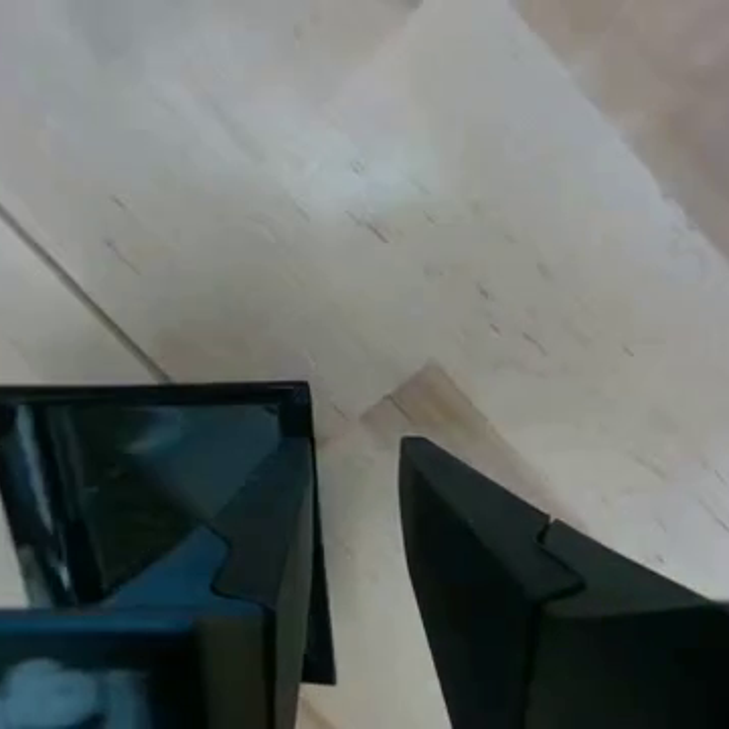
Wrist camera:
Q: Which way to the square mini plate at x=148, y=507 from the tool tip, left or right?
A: left
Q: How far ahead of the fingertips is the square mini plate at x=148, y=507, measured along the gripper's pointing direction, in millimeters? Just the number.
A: 23
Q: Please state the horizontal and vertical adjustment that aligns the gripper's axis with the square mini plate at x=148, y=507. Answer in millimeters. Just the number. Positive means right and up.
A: -44, -22
